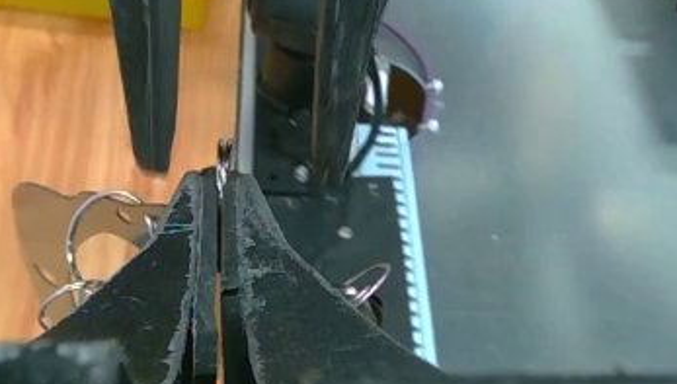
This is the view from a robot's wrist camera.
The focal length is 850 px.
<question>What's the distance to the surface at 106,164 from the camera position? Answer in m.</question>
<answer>0.600 m</answer>
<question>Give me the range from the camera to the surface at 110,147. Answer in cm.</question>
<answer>60.9 cm</answer>
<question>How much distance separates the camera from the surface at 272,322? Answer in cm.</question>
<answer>8.5 cm</answer>
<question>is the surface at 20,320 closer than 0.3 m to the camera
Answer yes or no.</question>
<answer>No</answer>
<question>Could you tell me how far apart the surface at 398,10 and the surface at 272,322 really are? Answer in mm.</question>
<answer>688 mm</answer>
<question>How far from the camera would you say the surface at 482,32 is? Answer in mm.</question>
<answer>751 mm</answer>
